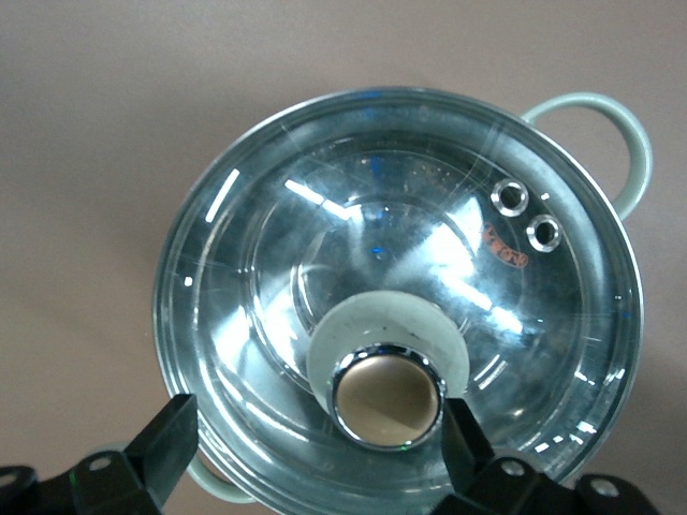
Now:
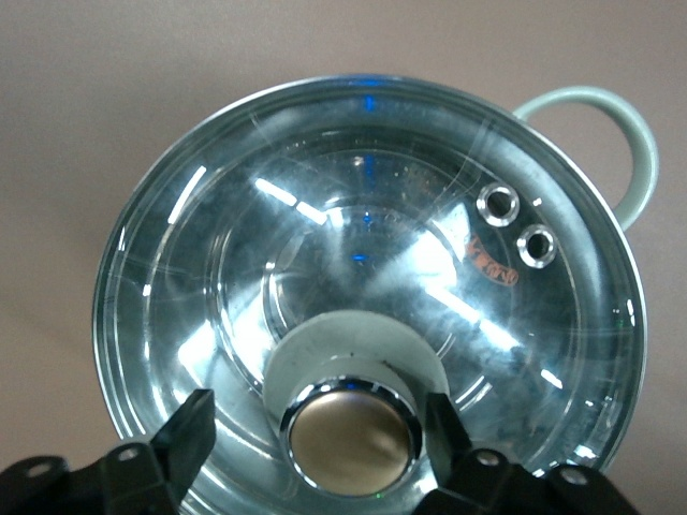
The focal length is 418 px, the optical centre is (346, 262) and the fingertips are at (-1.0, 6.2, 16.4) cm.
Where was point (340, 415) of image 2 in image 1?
[378, 377]
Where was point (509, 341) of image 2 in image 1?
[520, 317]
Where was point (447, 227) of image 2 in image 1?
[461, 220]
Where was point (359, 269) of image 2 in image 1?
[379, 261]
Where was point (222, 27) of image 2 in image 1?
[252, 40]
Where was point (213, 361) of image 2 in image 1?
[249, 346]
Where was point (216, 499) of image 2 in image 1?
[258, 466]
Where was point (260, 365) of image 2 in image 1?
[289, 350]
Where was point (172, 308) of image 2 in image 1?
[214, 297]
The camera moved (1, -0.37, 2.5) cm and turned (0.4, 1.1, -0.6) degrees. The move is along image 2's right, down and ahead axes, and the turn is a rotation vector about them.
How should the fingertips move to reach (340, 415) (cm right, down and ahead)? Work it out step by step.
Match in image 1: (378, 377)
Lens distortion: small
Corrected for the turn = (378, 377) rotated by (-0.4, -1.1, 0.6) degrees = (369, 380)
Disparity in y = 380 - 415 = -35 px
Pixels from centre = 380 - 262 = 118 px
Depth = (focal length * move down - pixels from centre * move ahead) / disparity = (418 * (-0.37) - 118 * 2.5) / (-35) = (-154.66 - 295) / (-35) = -449.66 / (-35) = 12.8 cm
Right of the camera = (x - centre x) * depth / focal length = (340 - 346) * 12.8 / 418 = -0.2 cm
Down from the camera = (y - centre y) * depth / focal length = (415 - 262) * 12.8 / 418 = 4.7 cm
From the fingertips = (right, down, depth) - fingertips = (-0.2, 4.7, 12.8) - (-1.0, 6.2, 16.4) = (0.8, -1.5, -3.6) cm
Between the fingers? maybe
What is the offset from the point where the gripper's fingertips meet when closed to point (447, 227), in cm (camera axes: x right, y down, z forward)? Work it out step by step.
Match in image 1: (461, 220)
Lens distortion: small
Corrected for the turn = (461, 220) rotated by (-0.4, -1.1, 0.6) degrees = (453, 224)
Disparity in x = 453 - 447 = 6 px, too small to triangulate
Depth ≈ 23.6 cm
Right of the camera = (x - centre x) * depth / focal length = (447 - 346) * 23.6 / 418 = 5.7 cm
Down from the camera = (y - centre y) * depth / focal length = (227 - 262) * 23.6 / 418 = -2.0 cm
From the fingertips = (right, down, depth) - fingertips = (5.7, -2.0, 23.6) - (-1.0, 6.2, 16.4) = (6.7, -8.2, 7.2) cm
Between the fingers? no
